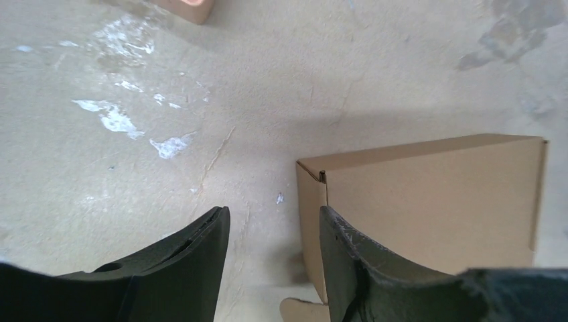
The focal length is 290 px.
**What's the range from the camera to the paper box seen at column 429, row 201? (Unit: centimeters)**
19.5cm

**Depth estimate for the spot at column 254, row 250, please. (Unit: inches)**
9.0in

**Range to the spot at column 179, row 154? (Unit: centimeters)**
19.8cm

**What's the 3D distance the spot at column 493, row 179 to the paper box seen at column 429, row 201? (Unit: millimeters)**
55mm

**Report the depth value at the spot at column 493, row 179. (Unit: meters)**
0.205m

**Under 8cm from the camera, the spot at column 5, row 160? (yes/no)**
no

